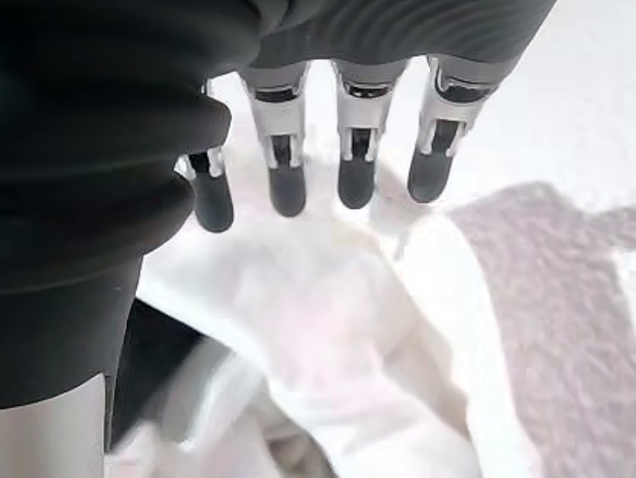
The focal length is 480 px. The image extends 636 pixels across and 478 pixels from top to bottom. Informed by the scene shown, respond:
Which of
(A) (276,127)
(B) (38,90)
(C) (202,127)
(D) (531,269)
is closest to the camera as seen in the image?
(B) (38,90)

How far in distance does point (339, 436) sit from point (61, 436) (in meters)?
0.102

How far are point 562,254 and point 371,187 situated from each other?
0.467ft

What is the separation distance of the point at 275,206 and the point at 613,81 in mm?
271

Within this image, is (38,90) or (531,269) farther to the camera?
(531,269)

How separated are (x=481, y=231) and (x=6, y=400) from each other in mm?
267

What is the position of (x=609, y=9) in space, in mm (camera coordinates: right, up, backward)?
(213, 166, -380)

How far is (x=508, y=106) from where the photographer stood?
1.154ft

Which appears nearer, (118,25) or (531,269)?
(118,25)

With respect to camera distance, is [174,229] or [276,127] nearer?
[174,229]

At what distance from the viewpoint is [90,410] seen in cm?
7.2

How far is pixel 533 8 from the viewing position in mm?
89

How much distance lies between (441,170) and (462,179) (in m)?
0.170

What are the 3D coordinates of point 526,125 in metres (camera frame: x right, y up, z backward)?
(0.137, 0.073, -0.332)

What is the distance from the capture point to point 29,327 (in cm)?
5.7

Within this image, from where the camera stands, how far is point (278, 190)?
0.165 meters

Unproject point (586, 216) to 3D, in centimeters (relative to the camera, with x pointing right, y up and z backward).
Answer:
(14.5, 1.2, -26.7)

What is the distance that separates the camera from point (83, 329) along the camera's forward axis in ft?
0.211

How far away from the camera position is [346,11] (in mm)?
87

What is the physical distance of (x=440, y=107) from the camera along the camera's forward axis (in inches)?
5.23

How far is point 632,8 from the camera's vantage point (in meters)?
0.370

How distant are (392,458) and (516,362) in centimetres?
10.7

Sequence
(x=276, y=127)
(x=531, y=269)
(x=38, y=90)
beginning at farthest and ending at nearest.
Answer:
(x=531, y=269) → (x=276, y=127) → (x=38, y=90)
